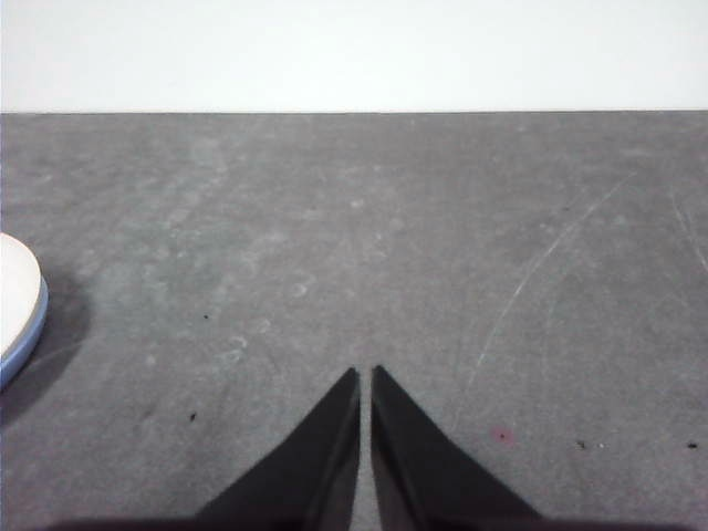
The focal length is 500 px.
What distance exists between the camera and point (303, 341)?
310 millimetres

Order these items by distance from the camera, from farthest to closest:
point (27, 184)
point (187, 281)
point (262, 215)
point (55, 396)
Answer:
point (27, 184) > point (262, 215) > point (187, 281) > point (55, 396)

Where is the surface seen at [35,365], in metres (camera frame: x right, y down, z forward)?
(-0.193, 0.060, 0.296)

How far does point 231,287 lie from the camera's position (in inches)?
14.18

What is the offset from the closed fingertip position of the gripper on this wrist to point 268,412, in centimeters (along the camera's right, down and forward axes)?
(-5.1, 4.9, 14.2)

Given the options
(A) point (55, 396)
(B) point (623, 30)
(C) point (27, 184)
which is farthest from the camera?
(B) point (623, 30)

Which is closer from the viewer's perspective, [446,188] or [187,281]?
[187,281]

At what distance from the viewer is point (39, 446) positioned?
0.816ft

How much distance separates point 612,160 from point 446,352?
36.2 cm

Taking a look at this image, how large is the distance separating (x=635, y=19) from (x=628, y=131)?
141 millimetres

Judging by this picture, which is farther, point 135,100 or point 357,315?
point 135,100

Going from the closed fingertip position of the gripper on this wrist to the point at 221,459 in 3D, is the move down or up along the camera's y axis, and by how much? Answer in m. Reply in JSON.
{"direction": "down", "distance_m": 0.065}

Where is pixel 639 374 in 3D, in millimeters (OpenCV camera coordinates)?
(157, 63, 284)

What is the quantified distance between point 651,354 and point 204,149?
0.50 m

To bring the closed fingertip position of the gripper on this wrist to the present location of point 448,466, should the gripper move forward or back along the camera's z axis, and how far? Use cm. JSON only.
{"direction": "back", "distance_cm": 4.5}

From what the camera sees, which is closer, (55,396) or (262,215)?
(55,396)

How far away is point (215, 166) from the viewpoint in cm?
54.8

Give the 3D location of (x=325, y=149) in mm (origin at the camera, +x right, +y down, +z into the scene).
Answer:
(-44, -134, 585)

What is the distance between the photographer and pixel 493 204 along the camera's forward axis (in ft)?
1.52

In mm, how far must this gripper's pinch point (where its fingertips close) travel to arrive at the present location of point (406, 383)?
164

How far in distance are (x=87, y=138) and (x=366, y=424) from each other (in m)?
0.56

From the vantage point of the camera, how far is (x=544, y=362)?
29.2cm

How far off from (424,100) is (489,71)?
0.300 feet

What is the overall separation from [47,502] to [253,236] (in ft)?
0.79

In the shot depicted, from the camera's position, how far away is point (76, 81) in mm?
694

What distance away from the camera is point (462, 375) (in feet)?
0.93

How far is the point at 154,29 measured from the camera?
25.73 inches
